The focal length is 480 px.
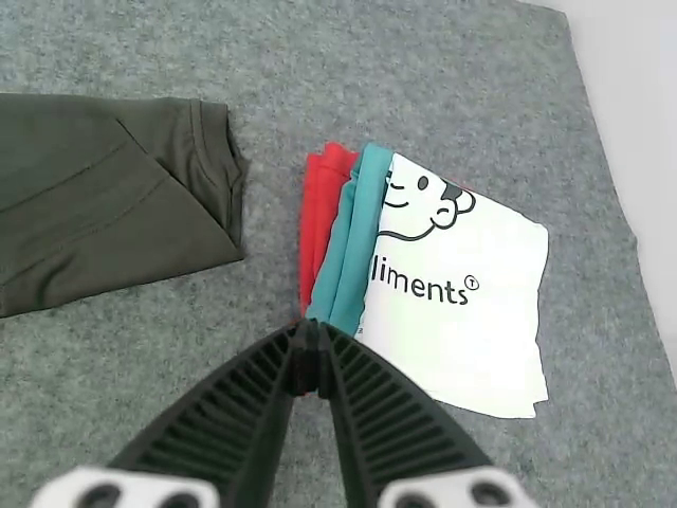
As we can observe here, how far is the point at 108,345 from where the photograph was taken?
0.29 meters

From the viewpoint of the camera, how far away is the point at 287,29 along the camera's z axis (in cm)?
41.6

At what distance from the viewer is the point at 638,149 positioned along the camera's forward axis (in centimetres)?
49.2

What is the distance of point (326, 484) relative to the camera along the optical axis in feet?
1.01

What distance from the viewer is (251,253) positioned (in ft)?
1.11

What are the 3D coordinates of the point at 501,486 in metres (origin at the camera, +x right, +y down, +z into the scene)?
(0.024, 0.036, 0.074)

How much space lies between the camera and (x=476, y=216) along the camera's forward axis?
1.235ft

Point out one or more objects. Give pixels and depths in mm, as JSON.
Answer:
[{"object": "teal shirt", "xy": [353, 227], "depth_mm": 338}, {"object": "white printed shirt", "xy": [464, 308], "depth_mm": 341}]

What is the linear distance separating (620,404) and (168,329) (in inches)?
14.94

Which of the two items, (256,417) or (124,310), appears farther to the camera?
(124,310)

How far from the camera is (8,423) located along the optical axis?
257mm

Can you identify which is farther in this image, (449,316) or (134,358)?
(449,316)

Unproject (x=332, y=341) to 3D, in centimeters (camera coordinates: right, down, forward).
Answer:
(-0.4, 2.4, 13.0)

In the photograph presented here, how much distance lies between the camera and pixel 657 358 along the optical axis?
0.45m

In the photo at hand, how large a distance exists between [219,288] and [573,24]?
53.5cm

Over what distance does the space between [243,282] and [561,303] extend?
0.934 feet

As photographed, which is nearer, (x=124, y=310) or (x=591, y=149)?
(x=124, y=310)

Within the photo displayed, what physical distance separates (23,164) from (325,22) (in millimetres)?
275
